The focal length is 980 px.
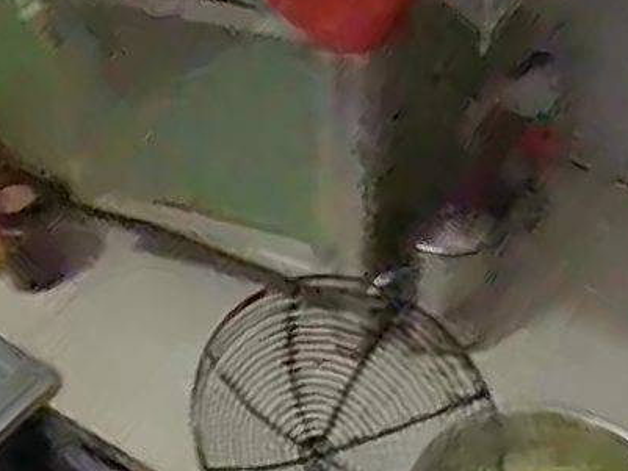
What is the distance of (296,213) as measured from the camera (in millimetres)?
863

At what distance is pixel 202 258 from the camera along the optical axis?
3.370ft

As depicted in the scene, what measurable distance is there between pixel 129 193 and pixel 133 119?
9.6 cm

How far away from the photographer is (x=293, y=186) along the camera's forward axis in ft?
2.778

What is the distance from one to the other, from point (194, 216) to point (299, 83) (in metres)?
0.195

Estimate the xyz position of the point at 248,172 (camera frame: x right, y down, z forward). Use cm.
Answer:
(-5.7, -5.5, 85.1)

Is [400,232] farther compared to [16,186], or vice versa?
[16,186]

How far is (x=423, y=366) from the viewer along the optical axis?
54.5 centimetres

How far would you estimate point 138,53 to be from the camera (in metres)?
0.813

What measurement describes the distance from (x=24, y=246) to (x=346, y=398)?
58.5 centimetres

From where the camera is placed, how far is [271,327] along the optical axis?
531mm

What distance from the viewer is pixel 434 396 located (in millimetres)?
543

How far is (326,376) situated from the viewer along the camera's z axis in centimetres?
54.3

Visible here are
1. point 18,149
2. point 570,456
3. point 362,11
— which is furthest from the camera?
point 18,149

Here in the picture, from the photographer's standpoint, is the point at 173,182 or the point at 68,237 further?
the point at 68,237

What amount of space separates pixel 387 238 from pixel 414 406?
1.043 feet

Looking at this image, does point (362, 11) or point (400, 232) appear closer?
point (362, 11)

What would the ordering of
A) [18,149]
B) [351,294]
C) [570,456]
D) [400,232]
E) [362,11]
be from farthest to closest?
[18,149]
[400,232]
[570,456]
[362,11]
[351,294]

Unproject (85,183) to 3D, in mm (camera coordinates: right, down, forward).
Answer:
(-225, -51, 961)

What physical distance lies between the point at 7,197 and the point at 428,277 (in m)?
0.447

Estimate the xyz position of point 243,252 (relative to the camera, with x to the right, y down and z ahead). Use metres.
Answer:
(-0.067, 0.016, 0.924)

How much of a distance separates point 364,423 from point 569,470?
0.904 ft

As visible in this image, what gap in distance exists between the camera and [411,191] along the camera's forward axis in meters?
0.825
